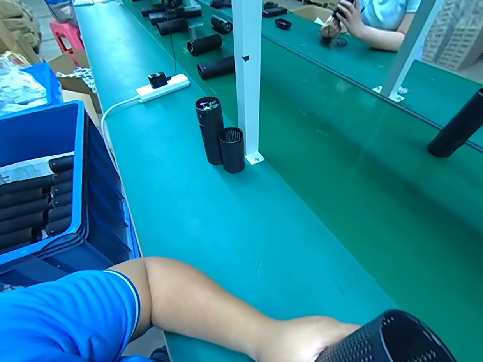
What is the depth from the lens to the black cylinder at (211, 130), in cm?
54.2
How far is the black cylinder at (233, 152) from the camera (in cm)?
54.4
